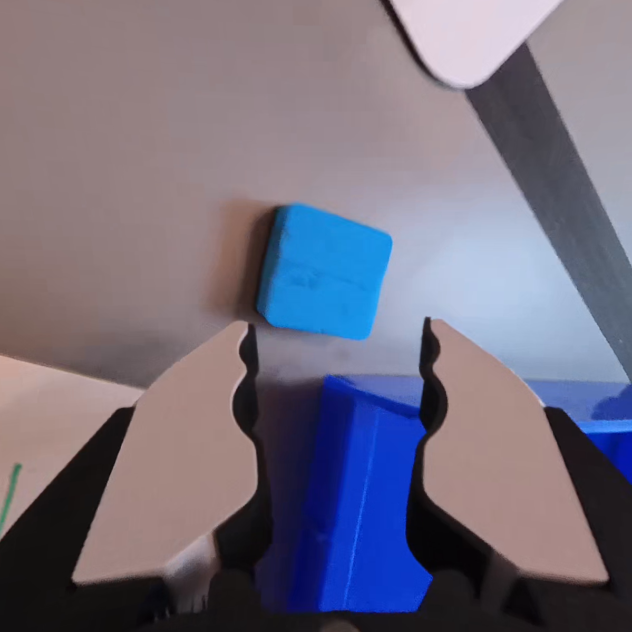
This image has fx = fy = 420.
- Give me the depth of point (91,391). In cm, please.
- 16.8cm
- Give me the depth of point (157,133). In cm, please.
- 16.6cm
- Give me the depth of point (367,377). In cm, please.
- 20.5cm
- Give me the depth of point (78,220). In cm, please.
- 16.0cm
- Give me the depth of point (16,172). In cm, please.
- 15.2cm
- Give me the depth of point (469,290). In cm, please.
- 23.6cm
- Camera distance of point (242,220) (cm)?
- 18.2cm
